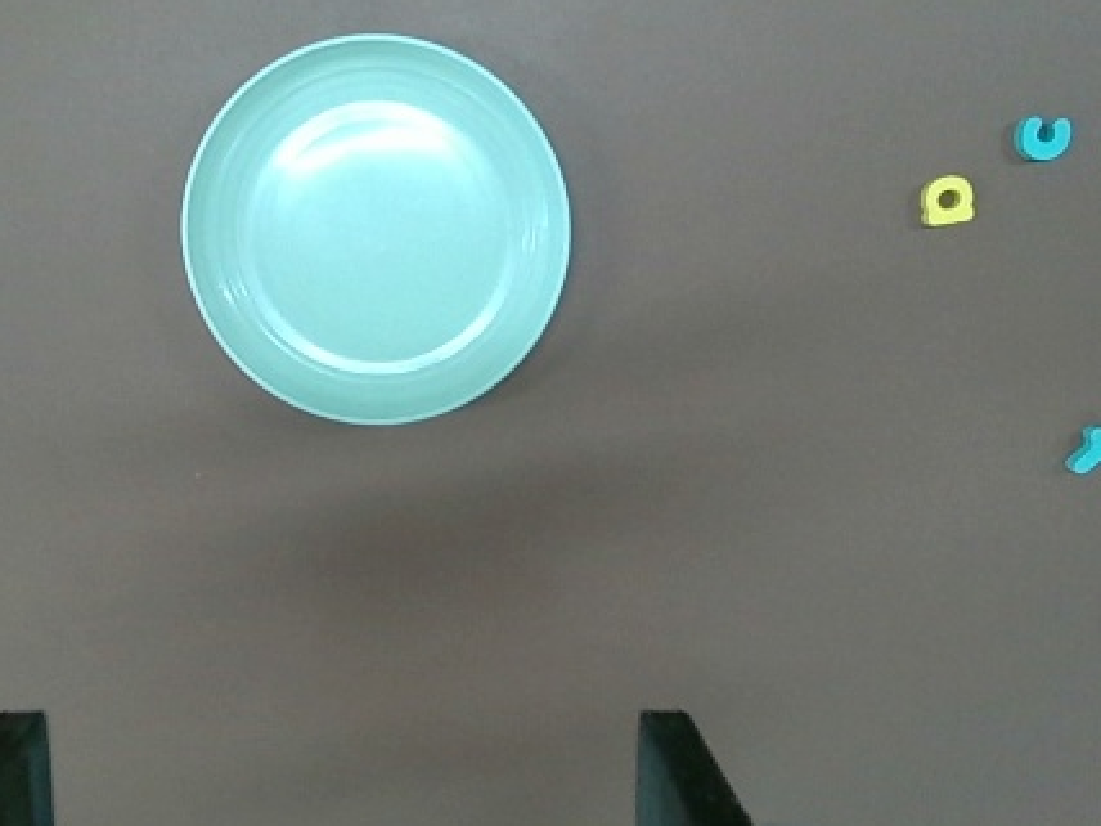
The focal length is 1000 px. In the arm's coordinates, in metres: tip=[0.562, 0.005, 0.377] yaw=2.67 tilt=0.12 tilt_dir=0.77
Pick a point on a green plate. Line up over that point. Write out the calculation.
Green plate: pixel (376, 191)
Going straight down, the gripper lands at: (417, 328)
Error right in the image: about -0.021 m
Error up in the image: about 0.071 m
Image right, in the arm's axes = (cos(yaw), sin(yaw)) = (cos(2.67), sin(2.67)) = (-0.891, 0.454)
Image up, in the arm's axes = (-sin(yaw), cos(yaw)) = (-0.454, -0.891)
Move = error right * image right + error up * image up = -0.021 * (-0.891, 0.454) + 0.071 * (-0.454, -0.891) = (-0.014, -0.073) m
New position = tip + move = (0.562, 0.005) + (-0.014, -0.073) = (0.548, -0.068) m
Length of the move = sqrt((-0.014)^2 + (-0.073)^2) = 0.074 m
Lined up already (within 0.02 m)? 0.074 >= 0.02, so no
